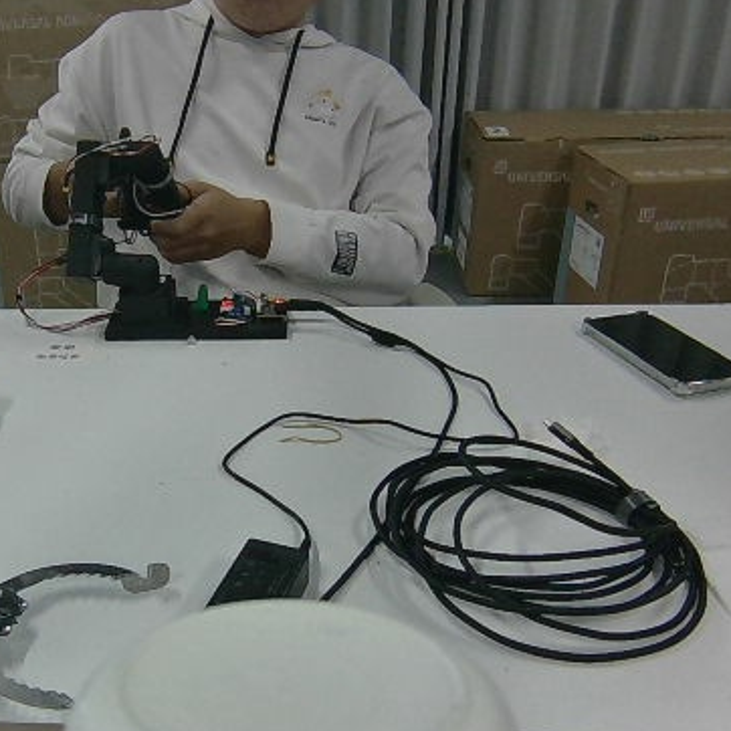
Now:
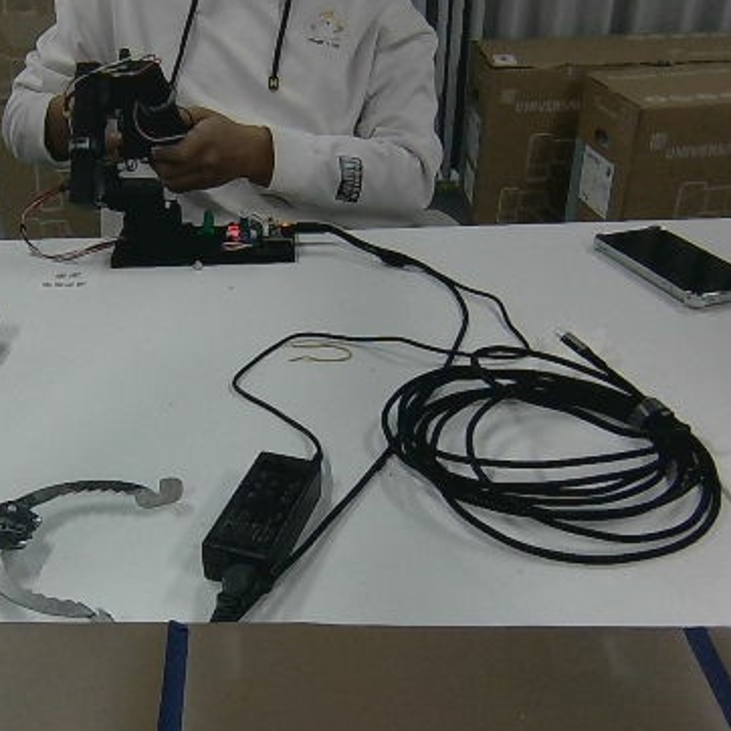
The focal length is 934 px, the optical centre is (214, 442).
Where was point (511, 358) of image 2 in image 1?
[500, 445]
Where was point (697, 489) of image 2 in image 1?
[684, 586]
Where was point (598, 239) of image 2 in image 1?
[586, 323]
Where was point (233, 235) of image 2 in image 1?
[226, 310]
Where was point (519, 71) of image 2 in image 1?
[511, 143]
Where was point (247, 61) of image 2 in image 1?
[245, 137]
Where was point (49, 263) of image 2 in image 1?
[44, 334]
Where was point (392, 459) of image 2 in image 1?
[380, 547]
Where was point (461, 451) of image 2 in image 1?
[449, 541]
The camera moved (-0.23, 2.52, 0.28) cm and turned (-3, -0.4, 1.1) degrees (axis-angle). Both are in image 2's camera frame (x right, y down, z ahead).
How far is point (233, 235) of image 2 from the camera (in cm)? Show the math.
Match in image 1: (226, 310)
Lens distortion: small
Without the rotation = (226, 310) rotated by (3, 0.4, -1.1) degrees = (230, 259)
Shift in y = 259 - 235 = 24 px
Pixels from centre = 259 - 442 = -183 px
Depth = (focal length * move down - pixels from centre * move ahead) / shift = (934 * 2.52 - (-183) * 0.28) / 24 = (2353.68 - (-51.24)) / 24 = 2404.92 / 24 = 100.2 cm
